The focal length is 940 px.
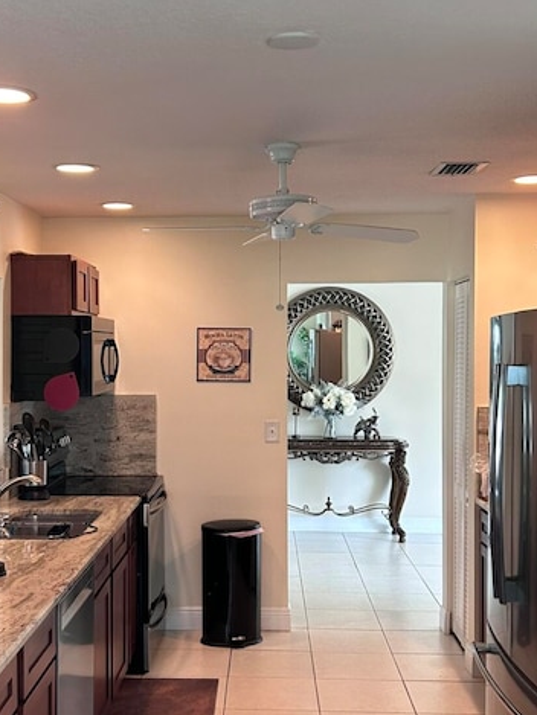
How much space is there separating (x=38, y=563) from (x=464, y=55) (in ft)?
7.30

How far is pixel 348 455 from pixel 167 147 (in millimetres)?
5111

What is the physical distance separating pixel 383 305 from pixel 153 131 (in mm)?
5430

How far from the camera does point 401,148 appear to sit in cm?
381

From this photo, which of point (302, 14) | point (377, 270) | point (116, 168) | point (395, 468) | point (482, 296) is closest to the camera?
point (302, 14)

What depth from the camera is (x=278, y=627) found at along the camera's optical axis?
572 centimetres

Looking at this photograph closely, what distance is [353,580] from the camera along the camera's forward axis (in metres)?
6.99

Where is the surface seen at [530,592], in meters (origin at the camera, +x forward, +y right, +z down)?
(2.87, 0.79, 0.71)

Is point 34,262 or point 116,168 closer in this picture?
point 116,168

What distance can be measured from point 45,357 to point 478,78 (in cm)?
297

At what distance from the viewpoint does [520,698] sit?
115 inches

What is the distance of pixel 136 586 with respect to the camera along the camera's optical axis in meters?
4.85

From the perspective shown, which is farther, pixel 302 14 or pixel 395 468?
pixel 395 468

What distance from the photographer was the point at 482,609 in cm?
465

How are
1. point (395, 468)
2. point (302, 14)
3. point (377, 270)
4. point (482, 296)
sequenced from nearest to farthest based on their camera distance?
point (302, 14), point (482, 296), point (377, 270), point (395, 468)

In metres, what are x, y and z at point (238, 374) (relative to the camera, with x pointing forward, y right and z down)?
(5.75, -0.18, 0.10)

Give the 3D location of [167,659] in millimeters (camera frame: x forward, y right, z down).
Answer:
(5173, -562, 1670)

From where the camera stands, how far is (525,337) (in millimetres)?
2943

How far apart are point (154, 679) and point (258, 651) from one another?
71 centimetres

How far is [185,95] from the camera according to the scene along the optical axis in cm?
295

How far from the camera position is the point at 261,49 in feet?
8.16

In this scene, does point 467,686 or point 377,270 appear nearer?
point 467,686

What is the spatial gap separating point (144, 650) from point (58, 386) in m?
1.46
